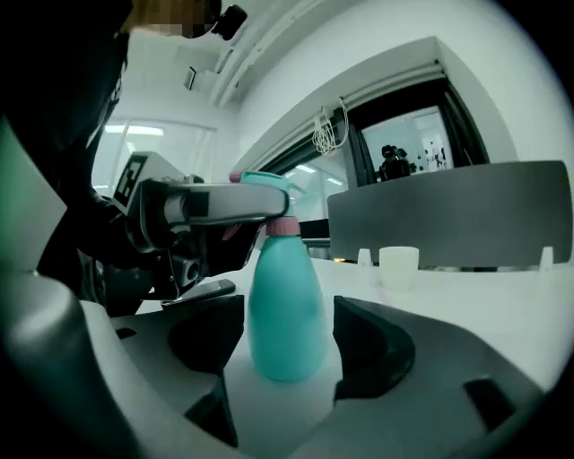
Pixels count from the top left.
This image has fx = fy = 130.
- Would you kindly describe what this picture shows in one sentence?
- A wide-angle view from a gripper shows a teal bottle with a pink neck between the dark gripper jaws, with another mechanical gripper at its top and a white table in a bright room behind.
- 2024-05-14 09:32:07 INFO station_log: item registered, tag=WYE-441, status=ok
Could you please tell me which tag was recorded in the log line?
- The tag is WYE-441.
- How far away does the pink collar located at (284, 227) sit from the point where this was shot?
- 105 mm
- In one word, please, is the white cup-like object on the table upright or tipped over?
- Upright
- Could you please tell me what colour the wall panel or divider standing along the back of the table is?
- The divider is dark grey.
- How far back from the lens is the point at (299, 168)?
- 1600 mm
